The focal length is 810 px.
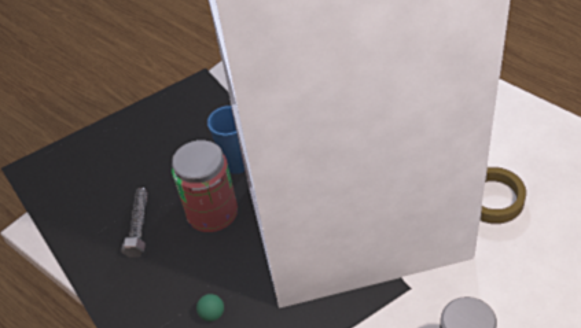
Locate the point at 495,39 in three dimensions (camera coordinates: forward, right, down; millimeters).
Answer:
(907, 230, -141)

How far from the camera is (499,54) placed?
0.926 m

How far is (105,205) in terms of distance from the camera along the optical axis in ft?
4.532

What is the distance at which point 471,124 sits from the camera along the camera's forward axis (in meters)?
1.005

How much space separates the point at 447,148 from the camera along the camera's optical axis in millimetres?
1030

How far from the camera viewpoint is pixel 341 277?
1193 mm

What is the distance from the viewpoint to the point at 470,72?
93.7cm

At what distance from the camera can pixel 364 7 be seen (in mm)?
836

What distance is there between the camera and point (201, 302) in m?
1.192

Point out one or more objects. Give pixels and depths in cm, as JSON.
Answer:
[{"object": "ball", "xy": [210, 308], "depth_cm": 118.5}, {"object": "bolt", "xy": [136, 227], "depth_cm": 131.4}, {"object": "jar", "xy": [205, 185], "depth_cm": 123.2}]
